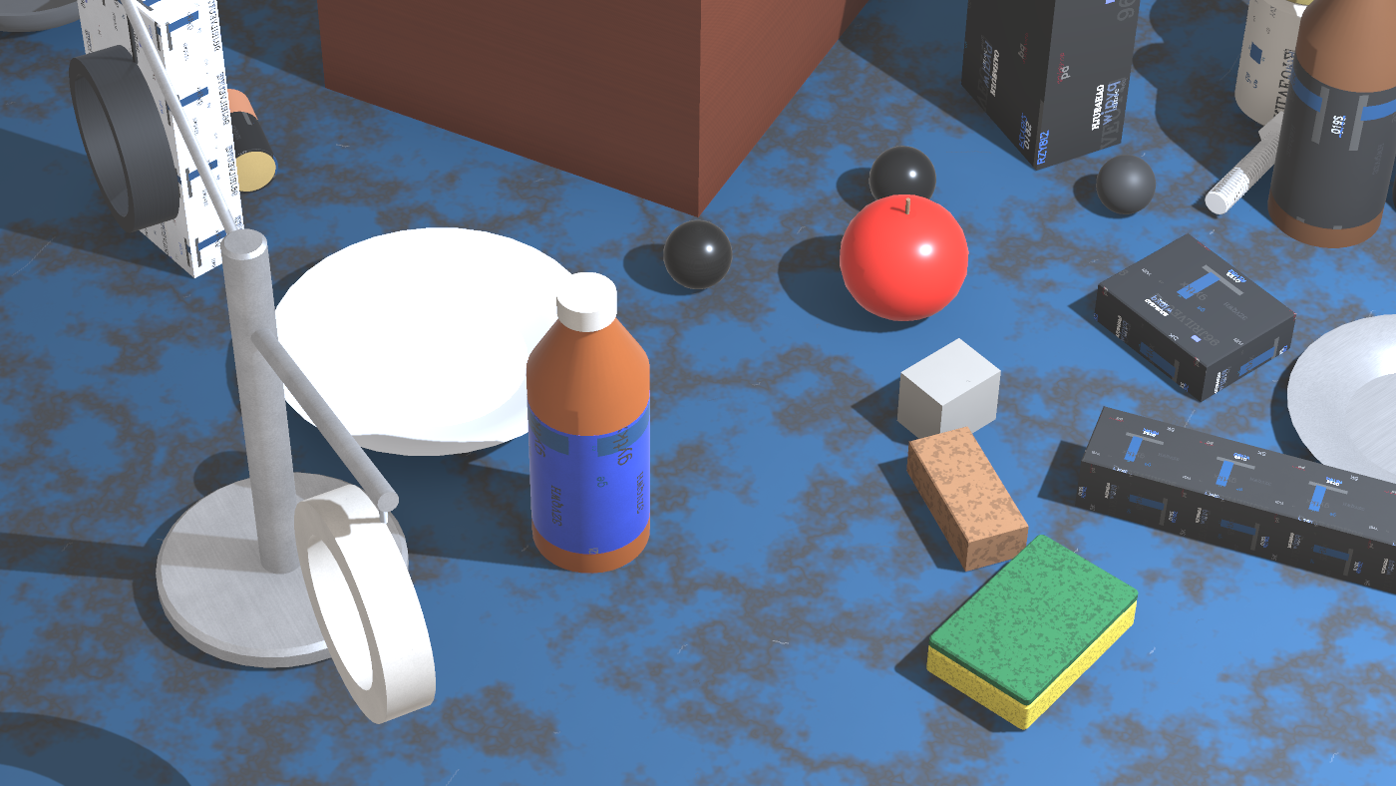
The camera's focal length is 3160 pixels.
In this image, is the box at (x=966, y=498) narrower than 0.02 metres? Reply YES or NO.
NO
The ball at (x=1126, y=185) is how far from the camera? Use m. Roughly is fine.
1.9 metres
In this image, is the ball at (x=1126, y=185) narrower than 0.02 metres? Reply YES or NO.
NO
